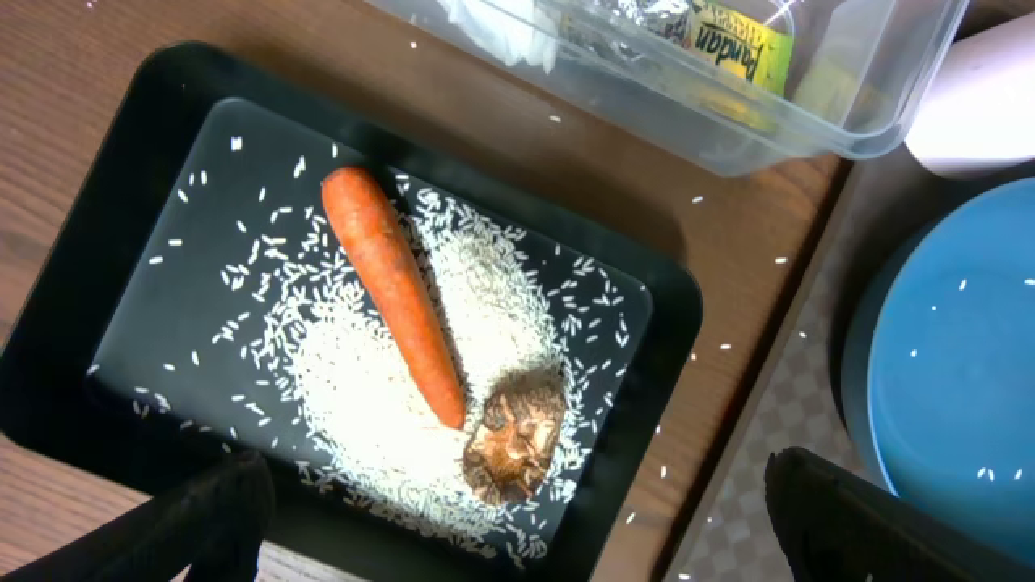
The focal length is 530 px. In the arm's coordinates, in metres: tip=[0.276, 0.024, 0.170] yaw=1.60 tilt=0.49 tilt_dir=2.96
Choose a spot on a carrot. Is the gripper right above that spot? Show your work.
Carrot: pixel (358, 207)
Spot straight below the gripper: (480, 363)
Offset right in the image ≈ -0.058 m
Offset up in the image ≈ 0.074 m
Image right, in the arm's axes = (cos(yaw), sin(yaw)) = (cos(1.60), sin(1.60)) = (-0.029, 1.000)
Image up, in the arm's axes = (-sin(yaw), cos(yaw)) = (-1.000, -0.029)
Move = offset right × image right + offset up × image up = -0.058 × (-0.029, 1.000) + 0.074 × (-1.000, -0.029) = (-0.072, -0.060) m
Goal = tip + move = (0.276, 0.024) + (-0.072, -0.060) = (0.204, -0.036) m
Length of the move = √((-0.072)² + (-0.060)²) = 0.094 m
Lined up (within 0.02 m)? 0.094 ≥ 0.02, so no
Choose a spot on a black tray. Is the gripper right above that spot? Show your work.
Black tray: pixel (59, 419)
Spot straight below the gripper: (480, 363)
Offset right in the image ≈ -0.197 m
Offset up in the image ≈ -0.026 m
Image right, in the arm's axes = (cos(yaw), sin(yaw)) = (cos(1.60), sin(1.60)) = (-0.029, 1.000)
Image up, in the arm's axes = (-sin(yaw), cos(yaw)) = (-1.000, -0.029)
Move = offset right × image right + offset up × image up = -0.197 × (-0.029, 1.000) + (-0.026) × (-1.000, -0.029) = (0.032, -0.196) m
Goal = tip + move = (0.276, 0.024) + (0.032, -0.196) = (0.308, -0.172) m
Length of the move = √(0.032² + (-0.196)²) = 0.199 m
Lined up (within 0.02 m)? 0.199 ≥ 0.02, so no
